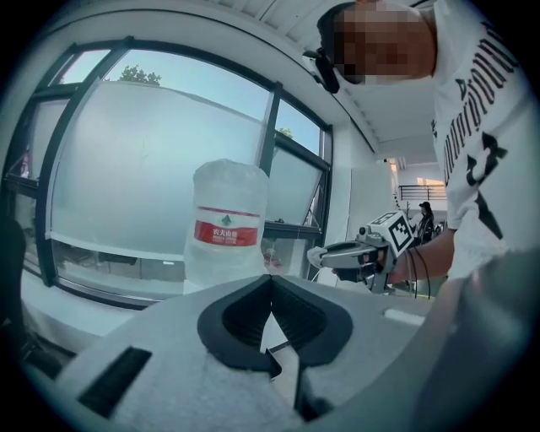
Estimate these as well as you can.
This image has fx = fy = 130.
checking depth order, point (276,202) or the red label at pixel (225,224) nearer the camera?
The nearer one is the red label at pixel (225,224).
